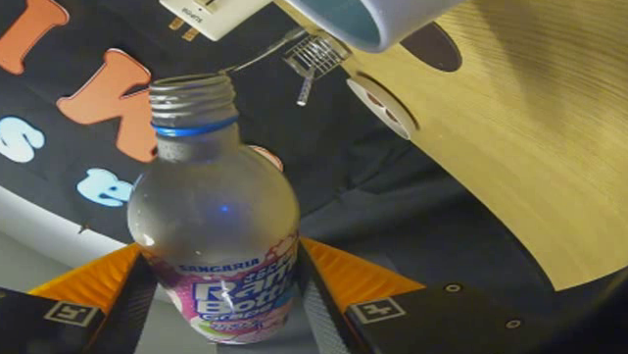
| the surface at <272, 197> z distance from camera (inches) | 4.3 |
| the surface at <243, 273> depth (from camera) (inches) | 4.2 |
| the surface at <77, 279> depth from viewpoint (inches) | 3.4 |
| closer to camera (the surface at <157, 225> vs the surface at <318, 280>) | surface at <157, 225> |
| distance from camera to the surface at <328, 327> (inches) | 3.7 |
| viewer distance to the surface at <153, 242> (inches) | 3.8 |
